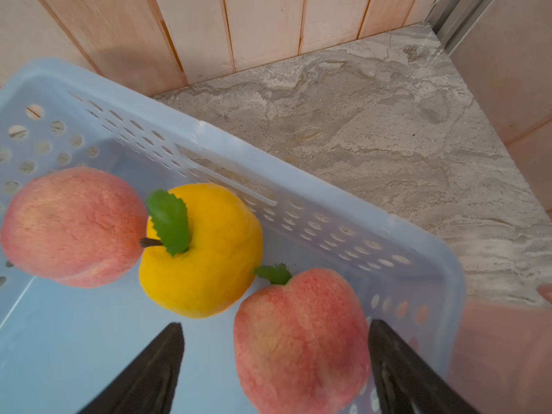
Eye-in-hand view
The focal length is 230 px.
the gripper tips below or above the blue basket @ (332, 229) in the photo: below
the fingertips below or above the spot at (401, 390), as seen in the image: above
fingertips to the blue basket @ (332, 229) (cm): 6.3
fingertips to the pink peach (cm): 2.1
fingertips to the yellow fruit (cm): 4.9
